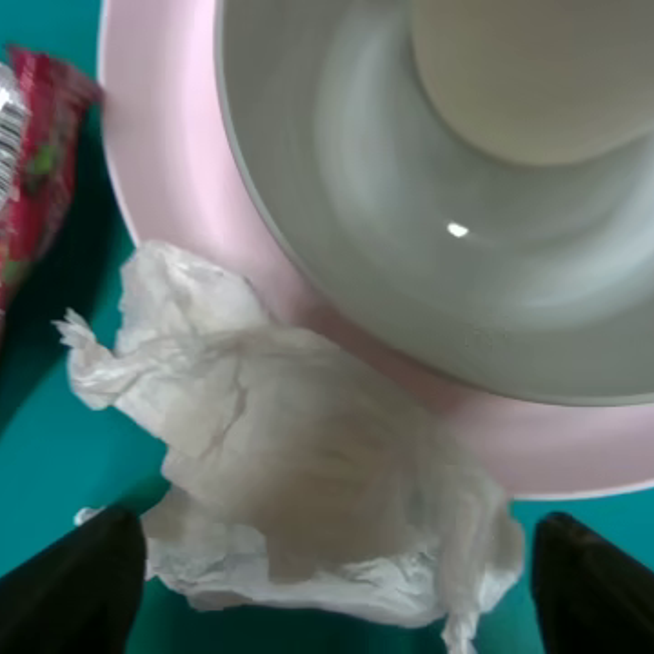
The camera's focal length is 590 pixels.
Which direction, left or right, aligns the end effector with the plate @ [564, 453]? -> Right, as far as I can tell.
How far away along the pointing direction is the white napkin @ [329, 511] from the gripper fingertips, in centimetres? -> 1.0 centimetres ahead.
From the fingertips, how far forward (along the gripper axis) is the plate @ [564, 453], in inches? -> 1.2 inches forward.
